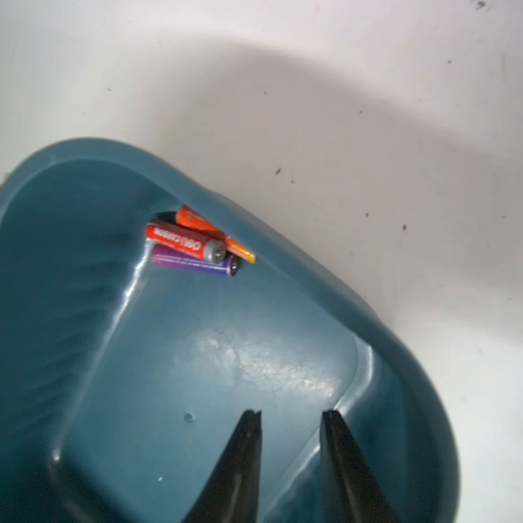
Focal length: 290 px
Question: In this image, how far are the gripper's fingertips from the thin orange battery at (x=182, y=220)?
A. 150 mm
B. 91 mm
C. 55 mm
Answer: B

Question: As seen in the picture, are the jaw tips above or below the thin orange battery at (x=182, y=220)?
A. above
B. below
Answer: B

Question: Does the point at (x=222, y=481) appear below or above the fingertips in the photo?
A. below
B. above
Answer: A

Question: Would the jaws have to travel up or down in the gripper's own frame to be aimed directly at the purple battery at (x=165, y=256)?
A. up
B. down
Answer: A

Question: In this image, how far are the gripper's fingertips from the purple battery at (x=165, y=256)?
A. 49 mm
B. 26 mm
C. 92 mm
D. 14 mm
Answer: C

